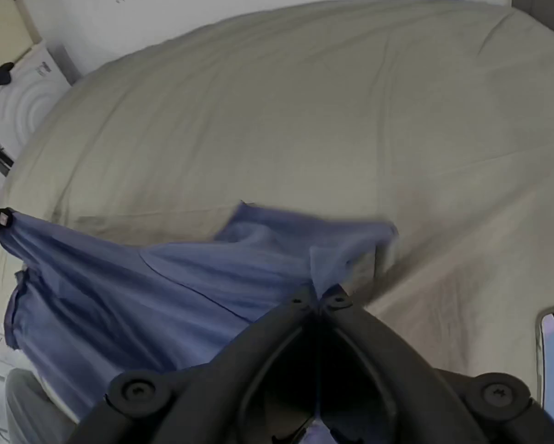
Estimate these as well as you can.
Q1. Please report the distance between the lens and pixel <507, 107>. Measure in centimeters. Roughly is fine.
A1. 23

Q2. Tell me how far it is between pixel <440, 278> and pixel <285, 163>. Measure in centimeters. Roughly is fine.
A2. 21

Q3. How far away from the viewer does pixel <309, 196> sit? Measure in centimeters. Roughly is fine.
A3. 28

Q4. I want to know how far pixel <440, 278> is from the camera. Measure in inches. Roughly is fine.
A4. 8

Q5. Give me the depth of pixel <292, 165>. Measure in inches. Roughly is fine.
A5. 12

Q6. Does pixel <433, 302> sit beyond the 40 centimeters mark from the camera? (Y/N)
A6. N

